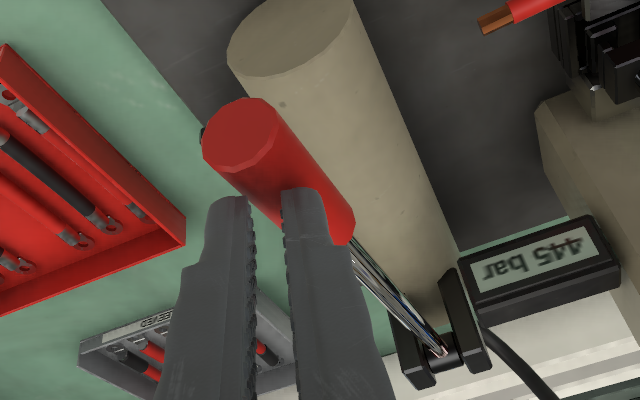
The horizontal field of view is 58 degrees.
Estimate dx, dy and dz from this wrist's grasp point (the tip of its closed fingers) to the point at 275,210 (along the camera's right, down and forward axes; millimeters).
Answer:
(2, -2, 5)

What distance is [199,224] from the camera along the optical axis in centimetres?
48.6

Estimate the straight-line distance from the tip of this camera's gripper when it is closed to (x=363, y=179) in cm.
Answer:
17.4

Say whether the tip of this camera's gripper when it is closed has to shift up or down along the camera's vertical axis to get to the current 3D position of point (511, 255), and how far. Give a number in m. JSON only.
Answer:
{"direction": "down", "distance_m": 0.027}

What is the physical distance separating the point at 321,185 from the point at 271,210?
0.059ft

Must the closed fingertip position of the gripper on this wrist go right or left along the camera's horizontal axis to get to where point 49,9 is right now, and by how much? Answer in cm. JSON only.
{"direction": "left", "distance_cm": 13.8}

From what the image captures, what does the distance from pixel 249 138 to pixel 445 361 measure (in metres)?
0.311

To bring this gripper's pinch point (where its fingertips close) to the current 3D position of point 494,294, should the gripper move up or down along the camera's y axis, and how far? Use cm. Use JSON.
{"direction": "down", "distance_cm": 4.9}

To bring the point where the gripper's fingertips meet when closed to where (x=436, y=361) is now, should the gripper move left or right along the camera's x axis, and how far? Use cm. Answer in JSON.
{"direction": "right", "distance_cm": 9.9}

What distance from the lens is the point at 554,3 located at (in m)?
0.285

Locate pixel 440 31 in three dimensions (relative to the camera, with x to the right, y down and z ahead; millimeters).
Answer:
(74, -104, 355)

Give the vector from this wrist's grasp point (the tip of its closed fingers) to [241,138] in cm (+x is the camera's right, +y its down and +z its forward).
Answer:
(-0.6, -2.2, -1.3)

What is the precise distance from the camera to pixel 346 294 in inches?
4.39

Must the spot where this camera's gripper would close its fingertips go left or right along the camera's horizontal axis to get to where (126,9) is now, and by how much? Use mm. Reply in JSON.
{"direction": "left", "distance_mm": 91}

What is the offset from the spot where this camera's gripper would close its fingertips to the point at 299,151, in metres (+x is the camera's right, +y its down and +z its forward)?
(0.009, -0.019, -0.003)

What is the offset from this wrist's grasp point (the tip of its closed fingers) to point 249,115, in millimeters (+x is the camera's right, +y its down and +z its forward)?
(-4, -28, -11)

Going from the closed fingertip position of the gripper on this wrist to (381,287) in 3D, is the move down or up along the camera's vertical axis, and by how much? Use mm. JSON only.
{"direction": "down", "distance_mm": 35}

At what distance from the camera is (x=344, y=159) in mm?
321

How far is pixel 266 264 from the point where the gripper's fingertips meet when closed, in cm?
38.2
